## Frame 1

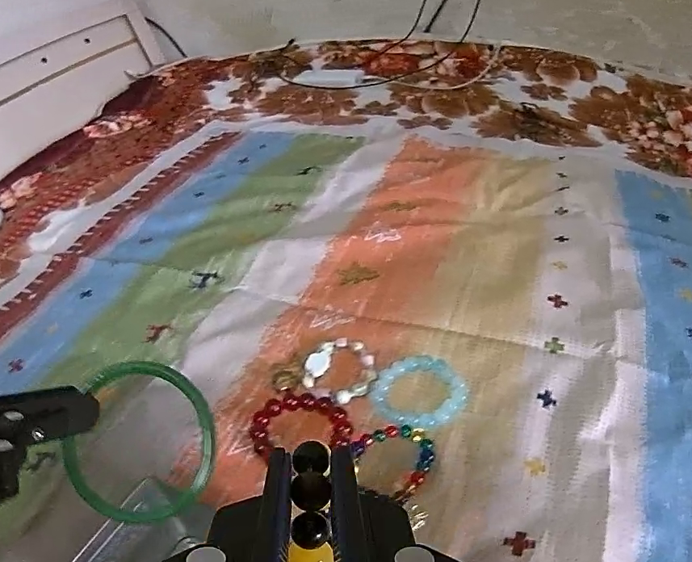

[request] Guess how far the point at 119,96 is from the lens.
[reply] 41.6 inches.
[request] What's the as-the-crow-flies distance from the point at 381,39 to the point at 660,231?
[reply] 30.2 inches.
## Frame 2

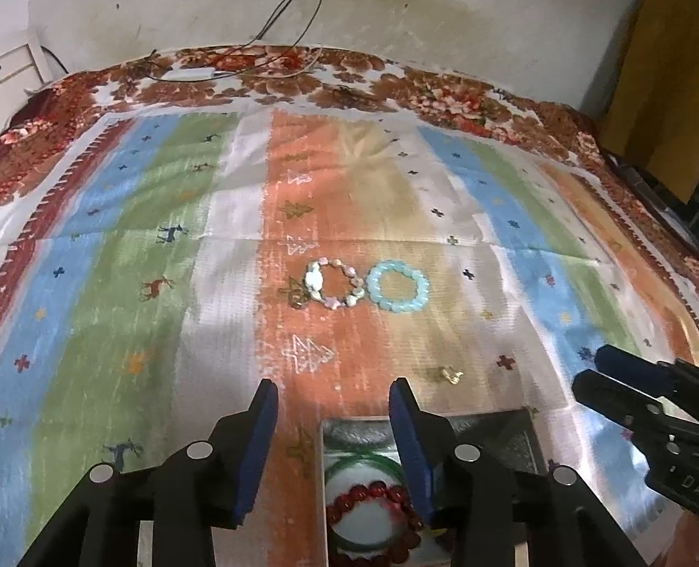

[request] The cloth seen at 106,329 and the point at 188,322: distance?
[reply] 3.1 inches.
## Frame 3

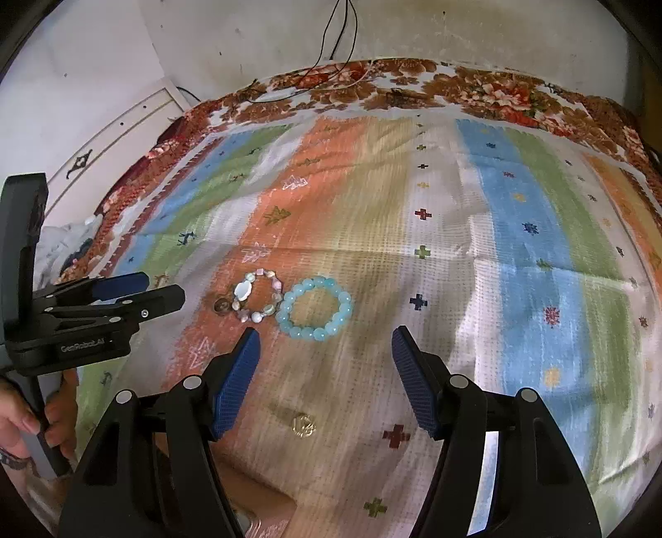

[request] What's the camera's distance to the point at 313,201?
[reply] 13.1 inches.
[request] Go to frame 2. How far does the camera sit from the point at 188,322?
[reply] 10.4 inches.
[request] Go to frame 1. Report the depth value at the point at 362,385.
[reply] 14.1 inches.
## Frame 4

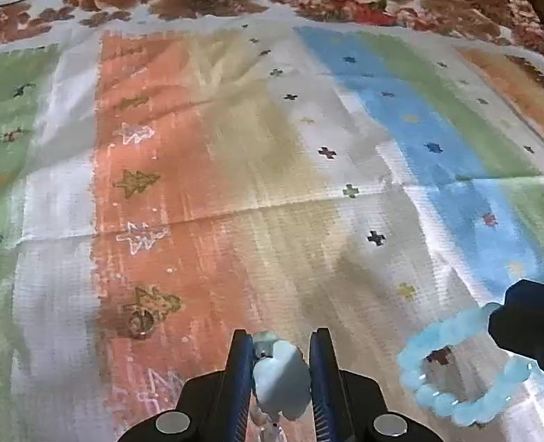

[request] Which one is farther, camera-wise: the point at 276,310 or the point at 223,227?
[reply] The point at 223,227.
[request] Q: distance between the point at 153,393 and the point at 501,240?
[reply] 13.6 inches.
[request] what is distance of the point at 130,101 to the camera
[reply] 18.0 inches.
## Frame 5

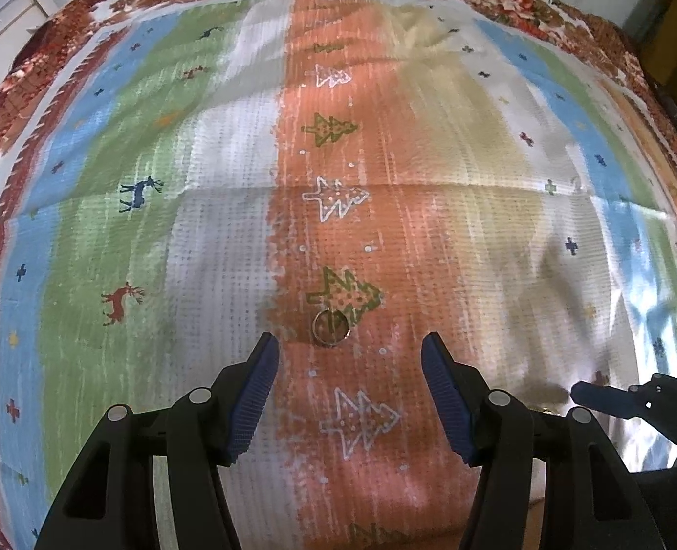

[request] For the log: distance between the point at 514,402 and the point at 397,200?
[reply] 5.9 inches.
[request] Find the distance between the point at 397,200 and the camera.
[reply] 7.5 inches.
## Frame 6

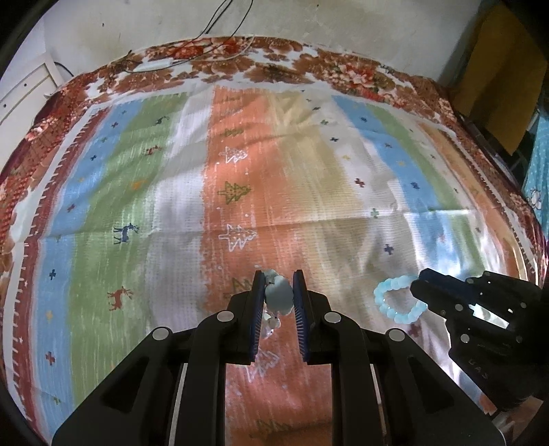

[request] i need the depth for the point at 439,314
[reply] 4.4 inches.
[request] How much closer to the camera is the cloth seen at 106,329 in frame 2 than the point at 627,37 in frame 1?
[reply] 22.7 inches.
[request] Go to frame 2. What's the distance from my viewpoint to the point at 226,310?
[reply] 11.0 inches.
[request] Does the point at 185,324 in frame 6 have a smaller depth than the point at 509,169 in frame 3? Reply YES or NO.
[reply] YES.
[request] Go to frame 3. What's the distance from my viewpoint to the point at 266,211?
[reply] 13.5 inches.
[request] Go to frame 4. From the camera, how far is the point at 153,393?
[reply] 9.5 inches.
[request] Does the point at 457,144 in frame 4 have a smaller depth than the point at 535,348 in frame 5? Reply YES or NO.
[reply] NO.
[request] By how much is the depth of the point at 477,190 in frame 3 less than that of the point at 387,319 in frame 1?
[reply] 5.5 inches.
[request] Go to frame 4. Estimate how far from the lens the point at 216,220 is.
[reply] 13.8 inches.
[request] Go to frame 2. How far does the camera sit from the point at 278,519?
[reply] 6.8 inches.
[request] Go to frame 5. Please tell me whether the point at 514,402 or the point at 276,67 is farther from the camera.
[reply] The point at 276,67.
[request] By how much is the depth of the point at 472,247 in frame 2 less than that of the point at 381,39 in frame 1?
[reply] 24.6 inches.
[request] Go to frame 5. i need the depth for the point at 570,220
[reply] 7.8 inches.
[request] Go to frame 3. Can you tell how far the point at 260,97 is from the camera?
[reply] 28.8 inches.
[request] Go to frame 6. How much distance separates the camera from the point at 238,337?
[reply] 2.8 inches.
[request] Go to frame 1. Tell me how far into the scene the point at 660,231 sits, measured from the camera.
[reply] 20.0 inches.
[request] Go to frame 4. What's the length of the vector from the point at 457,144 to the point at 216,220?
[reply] 12.6 inches.
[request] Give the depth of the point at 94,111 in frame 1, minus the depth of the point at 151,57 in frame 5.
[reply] 31.8 inches.
